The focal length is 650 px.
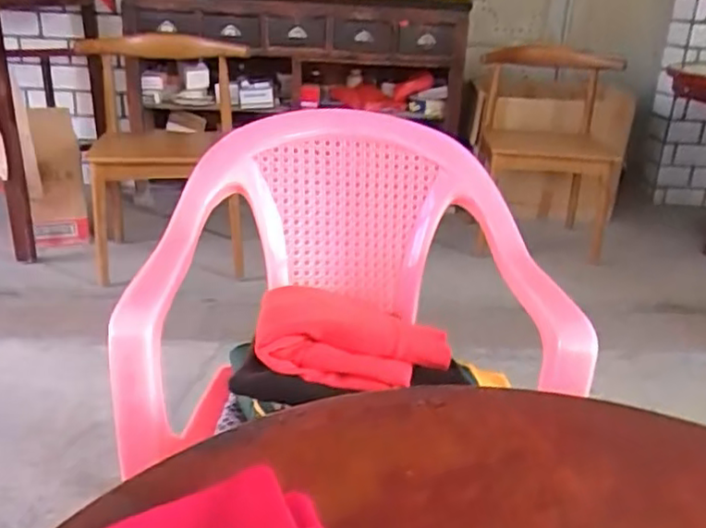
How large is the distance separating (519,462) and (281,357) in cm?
31.5

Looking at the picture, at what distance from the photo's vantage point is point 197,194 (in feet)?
2.904

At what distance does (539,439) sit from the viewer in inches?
23.18

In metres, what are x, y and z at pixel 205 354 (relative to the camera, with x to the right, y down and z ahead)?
(-0.374, 0.231, 1.640)

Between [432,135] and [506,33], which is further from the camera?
[506,33]

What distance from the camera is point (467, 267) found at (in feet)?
7.201

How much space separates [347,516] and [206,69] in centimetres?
213.6

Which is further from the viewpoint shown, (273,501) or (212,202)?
(212,202)

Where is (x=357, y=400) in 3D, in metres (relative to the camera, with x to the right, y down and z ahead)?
(0.004, 0.134, 0.637)

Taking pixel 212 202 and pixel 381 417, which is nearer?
pixel 381 417

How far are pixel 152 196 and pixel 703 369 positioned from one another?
193.6 centimetres

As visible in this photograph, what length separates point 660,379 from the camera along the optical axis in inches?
63.50

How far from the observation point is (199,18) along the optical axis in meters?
2.364

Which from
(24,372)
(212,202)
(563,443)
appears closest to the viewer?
(563,443)

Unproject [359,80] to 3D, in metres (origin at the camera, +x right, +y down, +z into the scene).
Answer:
(0.028, -0.742, 2.615)

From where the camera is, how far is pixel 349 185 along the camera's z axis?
99.1 cm

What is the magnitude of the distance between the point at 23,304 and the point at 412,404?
4.989 feet

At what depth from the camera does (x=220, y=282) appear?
2019 millimetres

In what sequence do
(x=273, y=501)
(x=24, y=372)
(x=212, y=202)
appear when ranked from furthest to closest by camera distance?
(x=24, y=372) > (x=212, y=202) > (x=273, y=501)

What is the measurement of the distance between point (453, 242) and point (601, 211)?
1.801ft

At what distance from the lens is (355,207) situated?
0.993m

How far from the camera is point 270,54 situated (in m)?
2.326

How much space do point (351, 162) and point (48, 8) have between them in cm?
181.5
